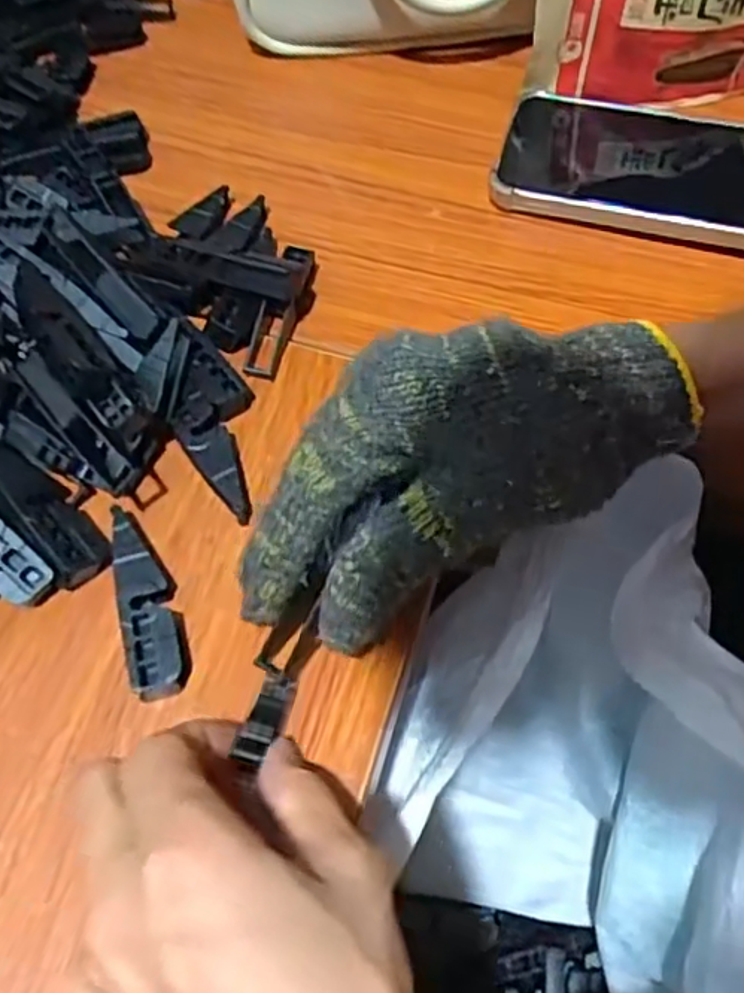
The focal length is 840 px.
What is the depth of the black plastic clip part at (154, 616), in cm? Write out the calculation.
Endpoints: (123, 509), (154, 701)
Actual size ≈ 6.4 cm
Size in the image = √((154 - 123)² + (701 - 509)²) = 194 px
Depth = focal length × actual size / size in the image = 840 × 6.4 / 194 = 27.7 cm
